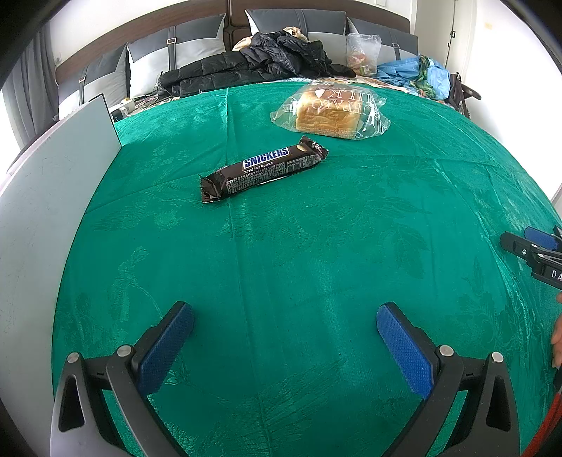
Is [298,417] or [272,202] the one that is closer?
[298,417]

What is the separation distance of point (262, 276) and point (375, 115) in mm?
193

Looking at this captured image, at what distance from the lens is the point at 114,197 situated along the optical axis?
168 mm

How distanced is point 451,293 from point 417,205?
3.23 inches

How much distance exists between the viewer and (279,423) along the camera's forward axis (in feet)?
0.242

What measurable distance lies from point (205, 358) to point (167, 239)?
0.087 meters

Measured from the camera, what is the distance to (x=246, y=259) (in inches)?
5.08

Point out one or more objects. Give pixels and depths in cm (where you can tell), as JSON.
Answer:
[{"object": "bagged bread loaf", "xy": [328, 112], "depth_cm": 19.8}, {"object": "green cloth", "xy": [299, 246], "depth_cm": 13.5}, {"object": "grey board", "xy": [52, 196]}]

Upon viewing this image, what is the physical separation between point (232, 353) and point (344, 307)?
0.210 ft

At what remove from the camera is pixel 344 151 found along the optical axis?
0.670ft

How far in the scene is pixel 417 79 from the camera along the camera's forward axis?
2.823 feet

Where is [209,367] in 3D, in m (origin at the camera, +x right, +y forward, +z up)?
(-0.038, 0.090, -0.064)

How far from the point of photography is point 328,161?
191mm

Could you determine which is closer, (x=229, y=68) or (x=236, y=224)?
(x=236, y=224)

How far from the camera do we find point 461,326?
96mm

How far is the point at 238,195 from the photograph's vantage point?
16.1 centimetres

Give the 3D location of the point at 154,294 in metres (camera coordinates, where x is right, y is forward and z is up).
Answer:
(-0.081, 0.112, -0.033)

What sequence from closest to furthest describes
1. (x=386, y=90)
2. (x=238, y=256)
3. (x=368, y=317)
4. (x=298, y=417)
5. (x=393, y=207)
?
(x=298, y=417), (x=368, y=317), (x=238, y=256), (x=393, y=207), (x=386, y=90)
